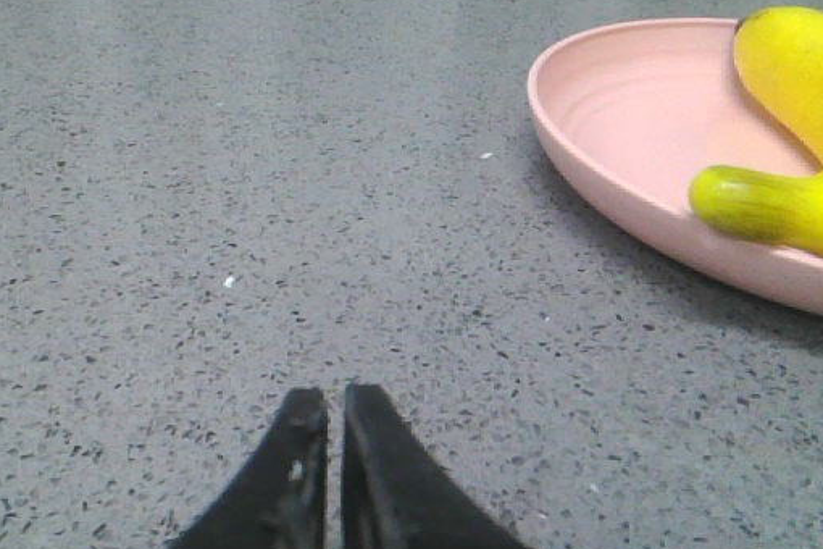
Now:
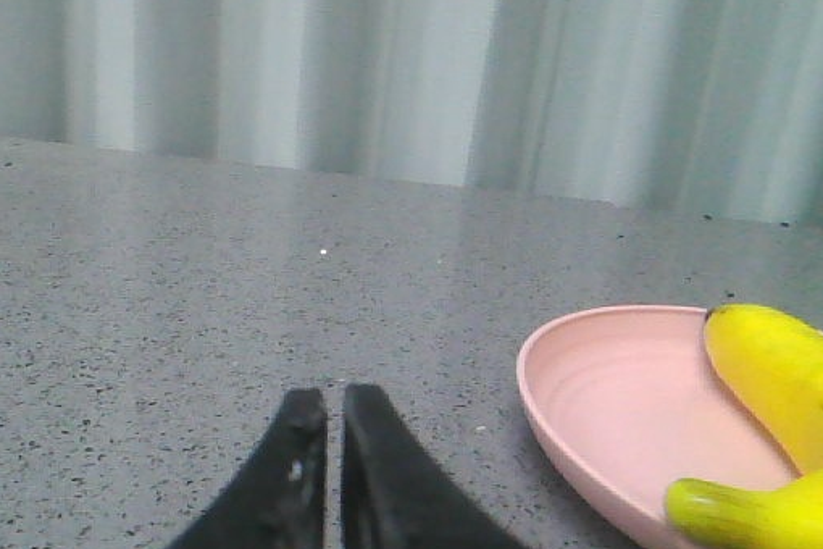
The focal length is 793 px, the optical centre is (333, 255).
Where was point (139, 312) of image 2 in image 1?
[112, 59]
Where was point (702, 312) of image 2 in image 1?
[733, 23]
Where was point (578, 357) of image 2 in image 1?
[594, 77]
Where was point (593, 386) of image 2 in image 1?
[609, 107]
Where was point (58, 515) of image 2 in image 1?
[38, 250]
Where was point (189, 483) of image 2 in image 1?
[176, 217]
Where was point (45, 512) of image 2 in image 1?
[24, 247]
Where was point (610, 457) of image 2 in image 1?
[627, 173]
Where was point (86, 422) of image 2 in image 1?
[61, 164]
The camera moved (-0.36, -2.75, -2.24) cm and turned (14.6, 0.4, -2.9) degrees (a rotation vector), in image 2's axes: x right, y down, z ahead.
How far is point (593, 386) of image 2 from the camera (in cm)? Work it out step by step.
In image 1: (609, 107)
Lens distortion: small
With the camera's turn undone = (609, 107) rotated by (-14.6, -0.4, 2.9) degrees = (601, 325)
Parallax in y = 325 − 386 = -61 px
Pixels from centre = 325 − 255 = 70 px
Depth = (focal length × move down − pixels from centre × move ahead) ÷ parallax = (793 × (-2.75) − 70 × (-2.24)) ÷ (-61) = (-2180.75 − (-156.8)) ÷ (-61) = -2023.95 ÷ (-61) = 33.2 cm
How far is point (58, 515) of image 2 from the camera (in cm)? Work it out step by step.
In image 1: (38, 250)
Lens distortion: small
With the camera's turn undone = (38, 250) rotated by (-14.6, -0.4, 2.9) degrees = (18, 441)
Parallax in y = 441 − 515 = -74 px
Pixels from centre = 441 − 255 = 186 px
Depth = (focal length × move down − pixels from centre × move ahead) ÷ parallax = (793 × (-2.75) − 186 × (-2.24)) ÷ (-74) = (-2180.75 − (-416.64)) ÷ (-74) = -1764.11 ÷ (-74) = 23.8 cm
